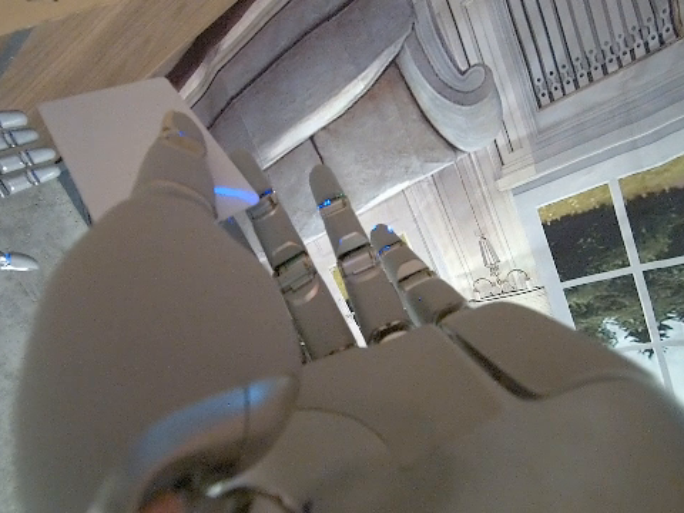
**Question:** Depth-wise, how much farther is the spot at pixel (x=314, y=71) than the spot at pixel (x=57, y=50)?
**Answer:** approximately 15.3 centimetres

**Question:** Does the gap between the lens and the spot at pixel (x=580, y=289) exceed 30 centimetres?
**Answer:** yes

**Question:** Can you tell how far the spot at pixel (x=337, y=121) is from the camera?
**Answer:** approximately 53.4 centimetres

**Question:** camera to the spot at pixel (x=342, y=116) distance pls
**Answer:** approximately 53.0 centimetres

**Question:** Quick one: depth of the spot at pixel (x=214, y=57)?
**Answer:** approximately 53.8 centimetres

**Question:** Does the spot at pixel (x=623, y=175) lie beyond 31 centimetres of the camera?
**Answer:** yes

